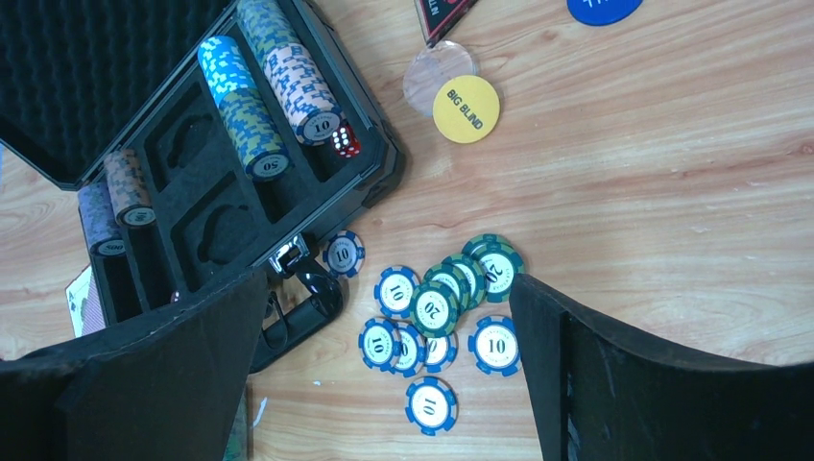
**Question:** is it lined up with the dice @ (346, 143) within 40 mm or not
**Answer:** no

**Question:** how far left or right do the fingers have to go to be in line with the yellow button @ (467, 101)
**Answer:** 51 mm to the right, roughly.

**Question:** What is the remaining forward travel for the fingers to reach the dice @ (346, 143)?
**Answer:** Approximately 153 mm.

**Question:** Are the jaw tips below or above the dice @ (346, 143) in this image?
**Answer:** The jaw tips appear below the dice @ (346, 143) in the image.

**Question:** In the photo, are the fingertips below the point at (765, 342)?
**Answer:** No.

